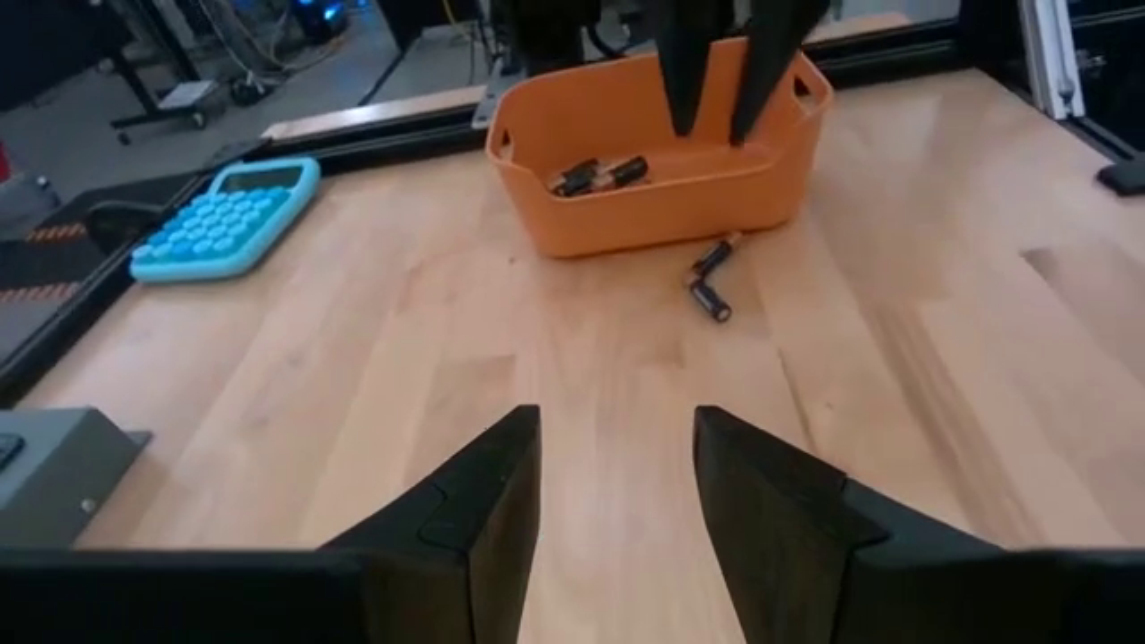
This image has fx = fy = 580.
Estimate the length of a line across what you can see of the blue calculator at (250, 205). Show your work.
Real size ~ 16.0 cm
Edges: (167, 282), (303, 158)
Size in the image = sqrt((303 - 167)**2 + (282 - 158)**2) = 184 px
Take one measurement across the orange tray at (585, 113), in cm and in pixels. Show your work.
Real size ~ 18.2 cm
Edges: (498, 170), (821, 123)
Size in the image = sqrt((821 - 498)**2 + (170 - 123)**2) = 326 px
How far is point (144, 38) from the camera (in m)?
4.096
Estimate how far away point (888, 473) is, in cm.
23.4
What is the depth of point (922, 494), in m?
0.225
